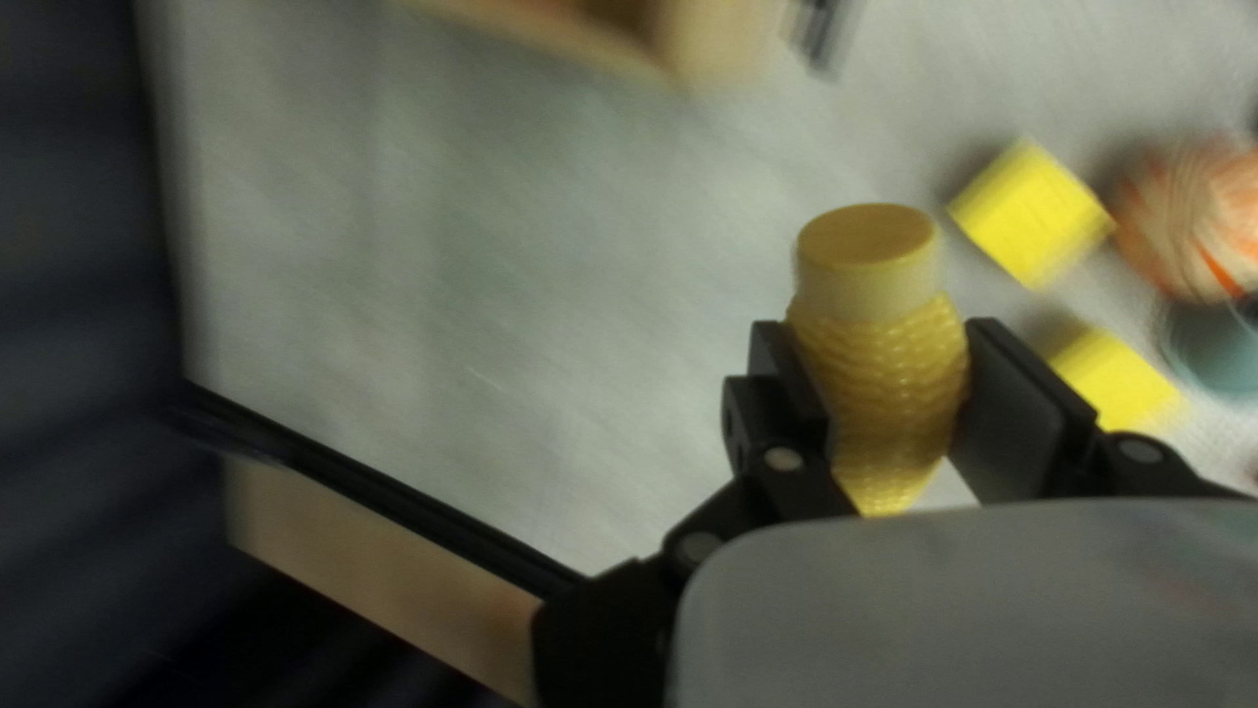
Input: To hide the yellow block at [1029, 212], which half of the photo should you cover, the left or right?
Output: Right.
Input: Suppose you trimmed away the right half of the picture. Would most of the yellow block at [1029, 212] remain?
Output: No.
